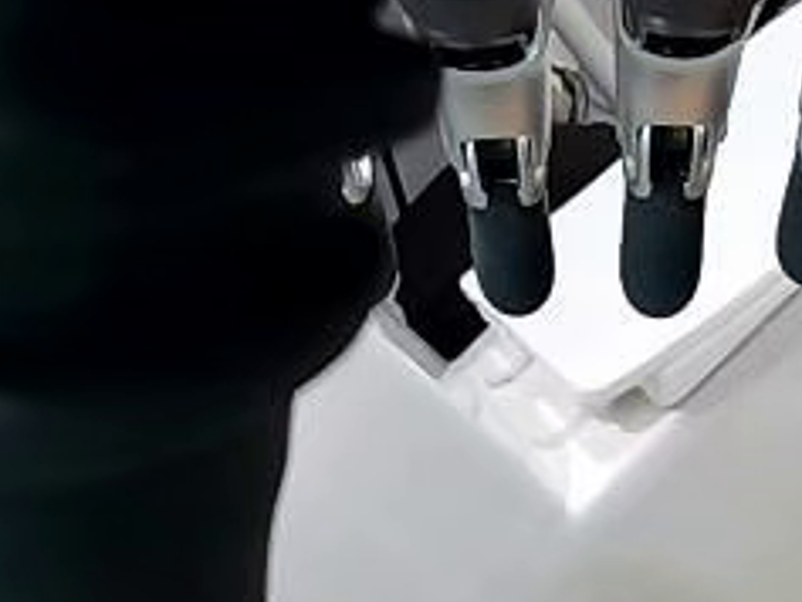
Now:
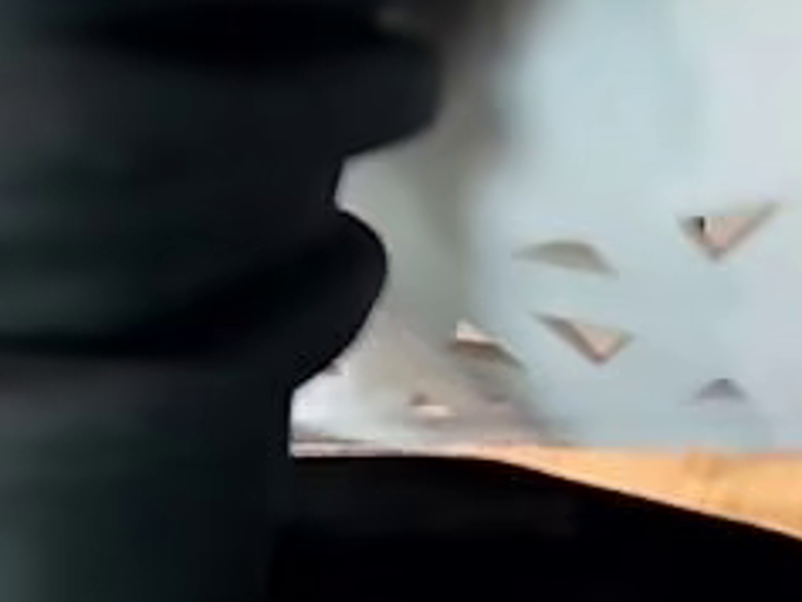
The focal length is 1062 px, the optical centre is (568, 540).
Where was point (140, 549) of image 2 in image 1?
on the gripper
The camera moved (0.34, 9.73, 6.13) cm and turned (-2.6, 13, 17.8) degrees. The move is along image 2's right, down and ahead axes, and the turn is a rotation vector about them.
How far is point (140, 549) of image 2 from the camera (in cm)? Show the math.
In image 1: it moves with the camera, so can't triangulate
Depth by eye: about 7.1 cm
